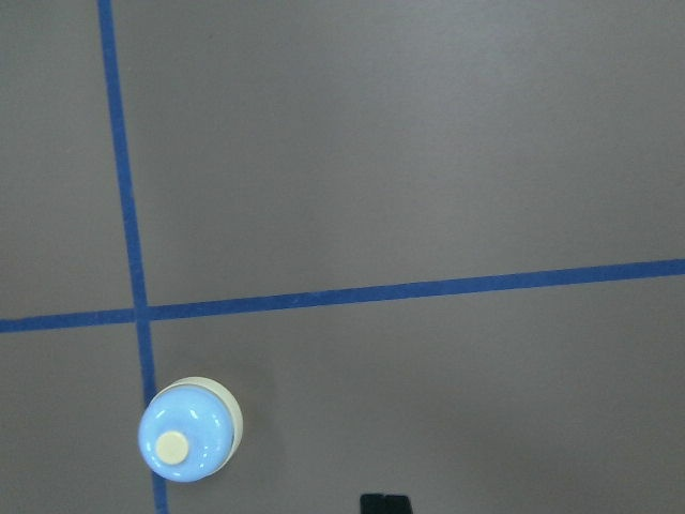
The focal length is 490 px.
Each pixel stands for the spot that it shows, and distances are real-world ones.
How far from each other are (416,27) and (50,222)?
285mm

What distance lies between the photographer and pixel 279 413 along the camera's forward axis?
0.336 m

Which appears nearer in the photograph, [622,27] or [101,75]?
[622,27]

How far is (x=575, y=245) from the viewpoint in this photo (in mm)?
317

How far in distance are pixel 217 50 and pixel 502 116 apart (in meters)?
0.195

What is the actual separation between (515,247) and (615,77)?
12.4 centimetres

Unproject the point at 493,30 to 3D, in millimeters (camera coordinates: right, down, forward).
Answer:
(98, -145, 319)

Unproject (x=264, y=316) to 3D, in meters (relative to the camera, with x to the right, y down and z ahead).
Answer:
(-0.053, 0.042, 0.336)

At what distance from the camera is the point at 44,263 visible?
0.349 meters

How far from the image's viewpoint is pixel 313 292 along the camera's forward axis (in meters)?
0.332

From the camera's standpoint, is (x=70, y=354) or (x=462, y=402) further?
(x=70, y=354)

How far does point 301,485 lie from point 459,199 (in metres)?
0.220

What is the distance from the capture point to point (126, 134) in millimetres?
342

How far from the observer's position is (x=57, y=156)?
1.139 ft

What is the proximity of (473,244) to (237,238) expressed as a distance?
158 mm

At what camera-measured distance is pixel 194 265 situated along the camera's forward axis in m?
0.340

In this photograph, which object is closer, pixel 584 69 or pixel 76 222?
pixel 584 69

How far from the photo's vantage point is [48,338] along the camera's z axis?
0.350m

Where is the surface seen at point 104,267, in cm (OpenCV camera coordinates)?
(-16.7, 0.8, 34.5)

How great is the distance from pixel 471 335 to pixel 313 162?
155mm

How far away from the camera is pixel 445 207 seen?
1.061 ft
